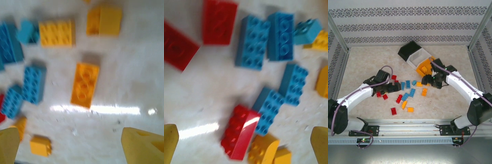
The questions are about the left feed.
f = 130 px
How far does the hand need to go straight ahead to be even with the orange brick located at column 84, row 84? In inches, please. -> About 4.1 in
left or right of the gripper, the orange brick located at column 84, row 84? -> Right
